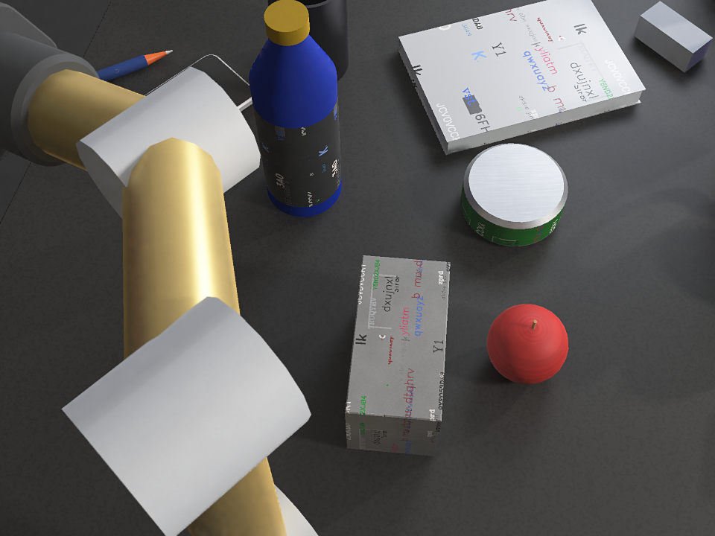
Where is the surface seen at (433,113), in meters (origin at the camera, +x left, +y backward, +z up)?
(-0.067, -0.817, 0.137)

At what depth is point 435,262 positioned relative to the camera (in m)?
0.668

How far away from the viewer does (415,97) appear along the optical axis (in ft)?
2.753

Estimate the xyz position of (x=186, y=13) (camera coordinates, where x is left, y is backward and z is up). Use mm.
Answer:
(166, -894, 247)

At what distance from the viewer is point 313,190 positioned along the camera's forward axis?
0.745m

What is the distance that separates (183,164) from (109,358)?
0.378m

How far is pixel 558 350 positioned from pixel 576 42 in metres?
0.328

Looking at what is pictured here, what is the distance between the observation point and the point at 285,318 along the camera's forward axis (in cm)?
72.9

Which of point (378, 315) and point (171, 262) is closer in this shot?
point (171, 262)

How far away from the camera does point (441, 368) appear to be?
2.056 feet

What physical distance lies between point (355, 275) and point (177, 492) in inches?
18.78

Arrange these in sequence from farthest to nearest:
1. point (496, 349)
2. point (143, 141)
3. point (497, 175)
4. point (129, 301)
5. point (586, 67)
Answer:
point (586, 67) > point (497, 175) > point (496, 349) > point (143, 141) > point (129, 301)

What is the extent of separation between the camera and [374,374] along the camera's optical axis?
0.625m

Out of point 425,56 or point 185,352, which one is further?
point 425,56

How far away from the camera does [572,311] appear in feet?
2.395

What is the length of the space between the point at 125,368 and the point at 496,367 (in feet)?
1.408

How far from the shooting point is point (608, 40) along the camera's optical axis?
2.776ft

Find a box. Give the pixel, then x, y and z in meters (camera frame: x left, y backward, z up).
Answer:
(398, 356), at (-0.028, -0.632, -0.060)

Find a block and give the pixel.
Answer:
[672, 36]
